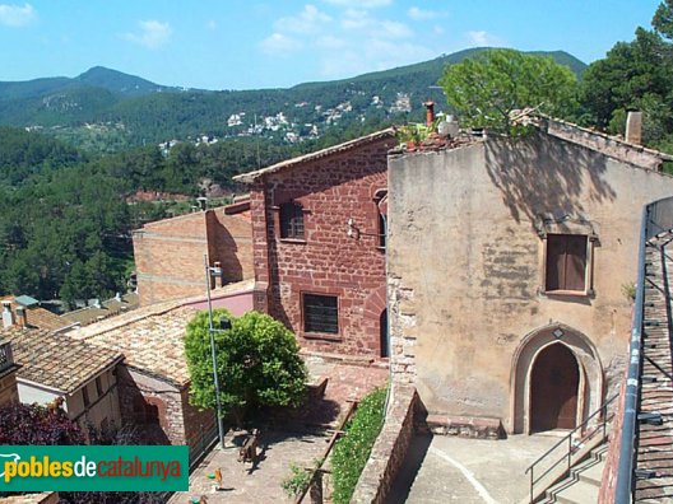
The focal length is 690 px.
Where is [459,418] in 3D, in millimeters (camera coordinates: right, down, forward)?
(2333, 3155, 12987)

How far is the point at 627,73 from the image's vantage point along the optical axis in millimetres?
43990

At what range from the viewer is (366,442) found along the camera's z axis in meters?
13.3

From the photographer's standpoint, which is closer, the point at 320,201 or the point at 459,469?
the point at 459,469

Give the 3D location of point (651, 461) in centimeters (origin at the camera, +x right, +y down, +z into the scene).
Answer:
(204, 136, 443)

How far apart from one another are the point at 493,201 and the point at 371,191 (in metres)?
9.37

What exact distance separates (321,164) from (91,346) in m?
8.89

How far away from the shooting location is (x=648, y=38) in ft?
144

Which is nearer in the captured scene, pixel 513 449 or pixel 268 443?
pixel 513 449

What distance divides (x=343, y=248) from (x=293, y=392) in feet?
17.0

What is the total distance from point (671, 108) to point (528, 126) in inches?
1255

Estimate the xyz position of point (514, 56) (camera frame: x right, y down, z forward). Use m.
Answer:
(3.07, -3.38, 11.81)

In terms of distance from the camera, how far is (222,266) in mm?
29731

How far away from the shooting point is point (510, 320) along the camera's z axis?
12592 millimetres

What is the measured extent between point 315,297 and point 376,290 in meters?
2.20

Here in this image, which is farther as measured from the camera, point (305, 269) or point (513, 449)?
point (305, 269)

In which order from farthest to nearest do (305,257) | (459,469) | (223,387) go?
(305,257) → (223,387) → (459,469)

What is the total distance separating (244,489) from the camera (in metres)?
17.1

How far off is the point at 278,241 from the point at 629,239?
507 inches

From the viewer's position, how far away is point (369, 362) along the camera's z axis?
22.4 meters

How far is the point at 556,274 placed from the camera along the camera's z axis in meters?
12.4

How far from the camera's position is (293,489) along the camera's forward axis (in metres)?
15.8

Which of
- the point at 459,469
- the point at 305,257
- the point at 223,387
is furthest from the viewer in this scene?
the point at 305,257
